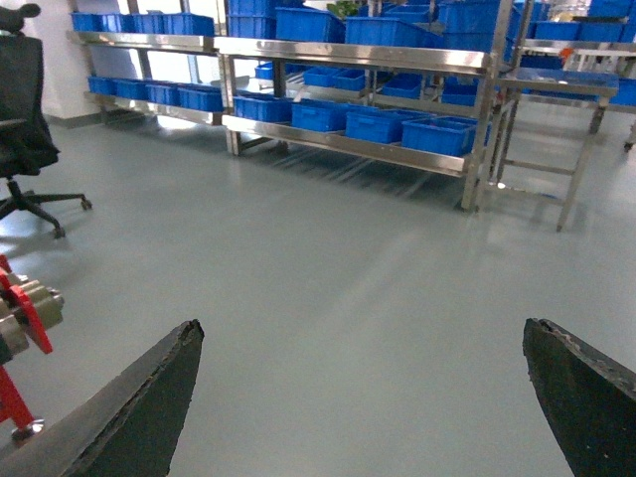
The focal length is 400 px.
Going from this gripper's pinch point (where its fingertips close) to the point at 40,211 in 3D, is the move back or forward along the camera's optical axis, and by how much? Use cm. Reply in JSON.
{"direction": "forward", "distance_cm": 207.6}

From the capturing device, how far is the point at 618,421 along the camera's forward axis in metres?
0.074

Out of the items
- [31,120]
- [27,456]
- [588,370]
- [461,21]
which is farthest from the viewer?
[461,21]

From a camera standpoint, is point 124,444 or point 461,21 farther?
point 461,21

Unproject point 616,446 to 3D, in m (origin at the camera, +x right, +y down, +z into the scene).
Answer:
(0.054, 0.037, 0.075)

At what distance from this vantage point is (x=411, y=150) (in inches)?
93.14

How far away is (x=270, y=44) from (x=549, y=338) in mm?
2823

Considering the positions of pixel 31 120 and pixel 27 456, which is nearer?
pixel 27 456

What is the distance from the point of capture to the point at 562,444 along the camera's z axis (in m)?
0.089

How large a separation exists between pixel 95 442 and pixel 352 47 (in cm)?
252.0

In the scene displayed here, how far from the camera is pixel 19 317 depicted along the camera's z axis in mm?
488

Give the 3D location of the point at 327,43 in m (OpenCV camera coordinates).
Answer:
(0.011, -1.209, 2.353)

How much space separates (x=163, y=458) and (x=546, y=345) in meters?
0.088

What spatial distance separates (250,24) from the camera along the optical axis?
102.62 inches

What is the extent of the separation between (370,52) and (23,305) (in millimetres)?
2196

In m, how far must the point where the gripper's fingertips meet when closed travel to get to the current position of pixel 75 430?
0.062

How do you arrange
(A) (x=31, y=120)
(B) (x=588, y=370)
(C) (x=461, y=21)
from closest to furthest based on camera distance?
(B) (x=588, y=370) < (A) (x=31, y=120) < (C) (x=461, y=21)

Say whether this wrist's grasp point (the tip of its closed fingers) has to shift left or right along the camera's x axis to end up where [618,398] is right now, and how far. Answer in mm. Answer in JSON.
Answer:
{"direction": "right", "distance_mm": 45}

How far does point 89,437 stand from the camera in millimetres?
62

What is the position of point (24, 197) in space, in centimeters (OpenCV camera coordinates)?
(-166.5, -28.2, 220.5)

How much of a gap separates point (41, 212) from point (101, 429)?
2606 mm

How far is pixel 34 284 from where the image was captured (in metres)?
0.520

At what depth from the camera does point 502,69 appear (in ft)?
7.473

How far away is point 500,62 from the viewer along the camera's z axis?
2047mm

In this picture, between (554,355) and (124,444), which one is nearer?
(124,444)

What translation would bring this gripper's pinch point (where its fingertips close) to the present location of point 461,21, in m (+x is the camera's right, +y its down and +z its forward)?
(0.801, -1.375, 2.271)

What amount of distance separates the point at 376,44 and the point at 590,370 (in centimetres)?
249.3
